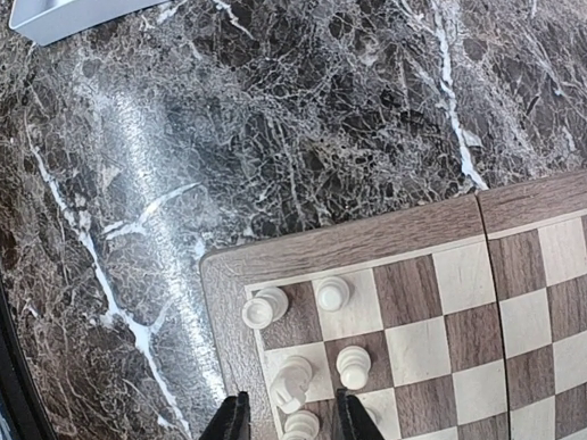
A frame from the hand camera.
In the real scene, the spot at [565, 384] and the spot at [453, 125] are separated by 6 inches, point to point.
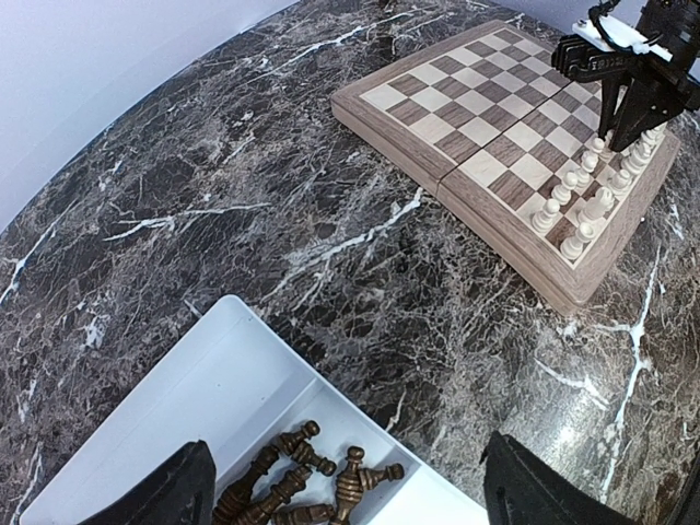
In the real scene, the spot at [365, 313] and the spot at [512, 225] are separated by 5 inches, point to point.
